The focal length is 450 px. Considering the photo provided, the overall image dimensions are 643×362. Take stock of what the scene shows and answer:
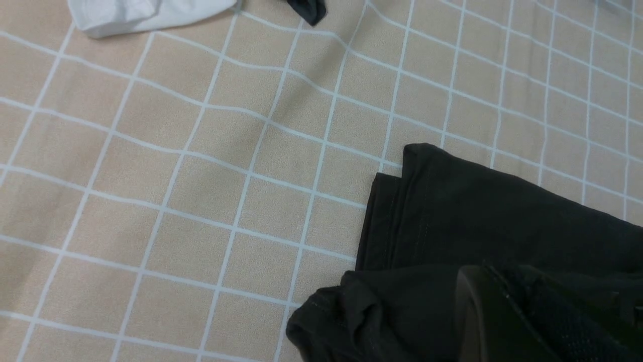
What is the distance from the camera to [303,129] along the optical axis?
1.149 feet

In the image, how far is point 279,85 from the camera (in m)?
0.351

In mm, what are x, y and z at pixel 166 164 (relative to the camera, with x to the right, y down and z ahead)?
(-109, -15, 315)

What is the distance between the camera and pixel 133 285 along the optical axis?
293 millimetres

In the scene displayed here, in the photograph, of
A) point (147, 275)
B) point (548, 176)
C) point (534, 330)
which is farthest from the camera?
point (548, 176)

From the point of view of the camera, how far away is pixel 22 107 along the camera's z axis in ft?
0.978

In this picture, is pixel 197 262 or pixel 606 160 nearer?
pixel 197 262

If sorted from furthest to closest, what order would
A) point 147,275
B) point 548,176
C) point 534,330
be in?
point 548,176, point 147,275, point 534,330

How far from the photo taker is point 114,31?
319 mm

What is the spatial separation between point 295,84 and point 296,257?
135 mm

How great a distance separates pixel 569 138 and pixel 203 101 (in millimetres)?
327

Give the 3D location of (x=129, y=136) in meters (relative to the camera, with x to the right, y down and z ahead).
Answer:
(-0.133, -0.034, 0.313)

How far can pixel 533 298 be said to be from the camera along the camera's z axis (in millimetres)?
97

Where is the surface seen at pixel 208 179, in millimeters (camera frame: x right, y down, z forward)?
(-81, -5, 321)

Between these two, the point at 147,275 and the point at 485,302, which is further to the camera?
the point at 147,275

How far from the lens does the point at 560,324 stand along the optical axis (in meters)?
0.089

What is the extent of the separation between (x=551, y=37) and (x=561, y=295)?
1.381 ft

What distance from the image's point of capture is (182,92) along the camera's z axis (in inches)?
12.96

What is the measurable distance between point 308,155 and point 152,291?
0.476 feet

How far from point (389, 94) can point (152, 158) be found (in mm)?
193

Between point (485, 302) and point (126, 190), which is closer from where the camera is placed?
point (485, 302)

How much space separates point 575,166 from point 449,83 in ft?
0.457

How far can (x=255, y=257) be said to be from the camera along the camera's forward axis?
12.55 inches
